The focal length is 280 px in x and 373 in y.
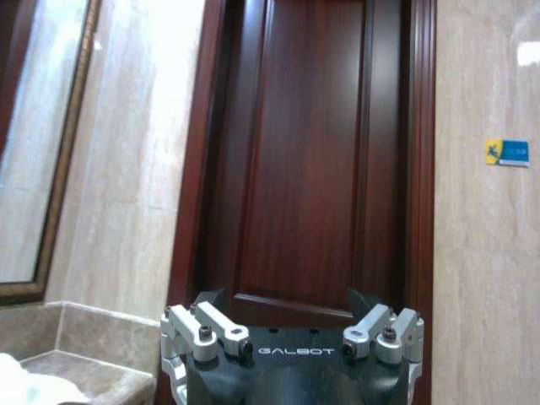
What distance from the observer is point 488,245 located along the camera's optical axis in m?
0.746

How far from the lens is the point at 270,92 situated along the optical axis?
1046 millimetres

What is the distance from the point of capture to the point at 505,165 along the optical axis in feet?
2.552

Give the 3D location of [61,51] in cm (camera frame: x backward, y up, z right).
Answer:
(-101.2, 43.4, -79.7)

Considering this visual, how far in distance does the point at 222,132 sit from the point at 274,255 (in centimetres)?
40.1

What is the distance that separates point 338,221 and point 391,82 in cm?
42.6

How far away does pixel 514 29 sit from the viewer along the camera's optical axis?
81.8 cm

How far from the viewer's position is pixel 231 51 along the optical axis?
1.076 m

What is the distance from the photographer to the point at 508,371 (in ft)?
2.330

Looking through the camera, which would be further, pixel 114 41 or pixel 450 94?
pixel 114 41

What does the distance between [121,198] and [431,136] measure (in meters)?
1.020

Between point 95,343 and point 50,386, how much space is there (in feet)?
0.790

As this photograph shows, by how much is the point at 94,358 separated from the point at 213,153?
606mm

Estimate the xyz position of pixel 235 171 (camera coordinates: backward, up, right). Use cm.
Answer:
(-101.6, 9.5, -14.3)

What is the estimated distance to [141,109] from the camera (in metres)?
0.976

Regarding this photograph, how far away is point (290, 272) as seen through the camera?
3.078 feet

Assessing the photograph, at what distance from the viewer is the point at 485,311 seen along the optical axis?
2.382 feet

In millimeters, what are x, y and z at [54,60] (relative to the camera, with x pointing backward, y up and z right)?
(-1008, 406, -819)

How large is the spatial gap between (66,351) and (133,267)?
0.865 feet

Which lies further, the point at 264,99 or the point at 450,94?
the point at 264,99
